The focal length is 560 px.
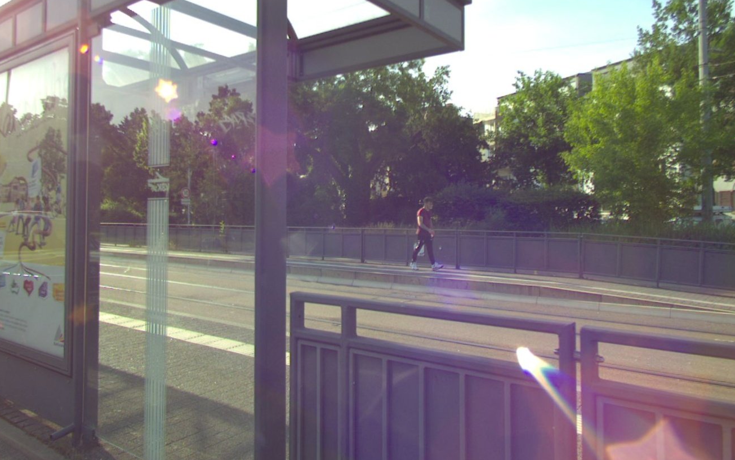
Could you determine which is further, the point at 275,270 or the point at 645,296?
the point at 275,270

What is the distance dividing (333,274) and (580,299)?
17.2ft

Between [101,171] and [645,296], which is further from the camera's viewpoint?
[645,296]

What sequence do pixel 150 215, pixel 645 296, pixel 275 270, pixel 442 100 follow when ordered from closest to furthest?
pixel 150 215, pixel 645 296, pixel 275 270, pixel 442 100

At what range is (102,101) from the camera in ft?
9.43

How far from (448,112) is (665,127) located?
60.0 feet

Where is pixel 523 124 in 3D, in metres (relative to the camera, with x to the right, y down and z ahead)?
(8.35, -5.58, 31.74)

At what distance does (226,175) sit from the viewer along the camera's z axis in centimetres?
3051

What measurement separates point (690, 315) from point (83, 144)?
923cm

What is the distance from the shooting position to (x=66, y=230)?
280 centimetres

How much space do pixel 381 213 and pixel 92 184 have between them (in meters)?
29.4

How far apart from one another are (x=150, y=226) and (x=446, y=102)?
134 feet

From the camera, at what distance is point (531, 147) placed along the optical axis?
103 ft

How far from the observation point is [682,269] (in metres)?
12.0

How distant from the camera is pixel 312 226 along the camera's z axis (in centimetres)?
3170

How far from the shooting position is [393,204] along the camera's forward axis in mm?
33946

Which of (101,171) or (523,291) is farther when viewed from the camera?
(523,291)

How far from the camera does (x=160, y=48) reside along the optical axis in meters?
2.46

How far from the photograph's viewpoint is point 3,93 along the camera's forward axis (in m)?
3.36

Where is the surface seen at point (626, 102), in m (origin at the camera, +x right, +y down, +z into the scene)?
(10.01, -4.86, 23.32)

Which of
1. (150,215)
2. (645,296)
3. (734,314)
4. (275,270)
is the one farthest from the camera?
(275,270)

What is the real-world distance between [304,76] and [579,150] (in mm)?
24709

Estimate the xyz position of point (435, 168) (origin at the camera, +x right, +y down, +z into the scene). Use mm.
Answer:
(3655, -3320, 31663)
